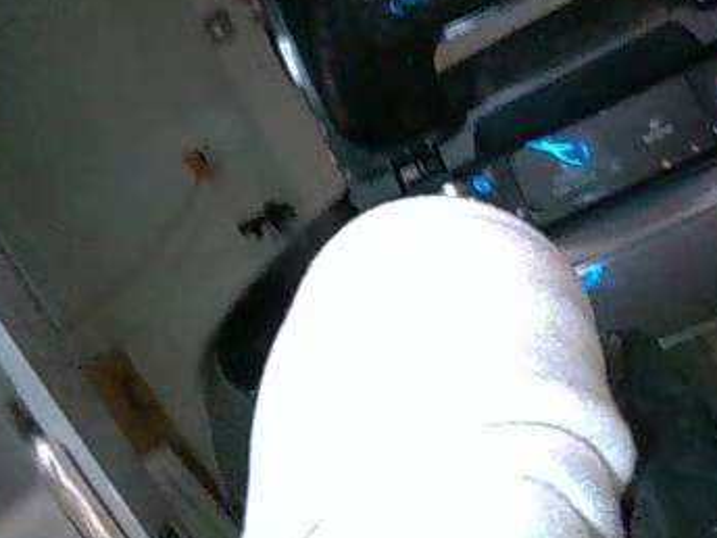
Query: Point to a lit control panel, then give the depth in cm.
Result: [649, 151], 67.2cm
Query: which is nearer, the spot at pixel [82, 459] or the spot at pixel [553, 21]
Result: the spot at pixel [82, 459]
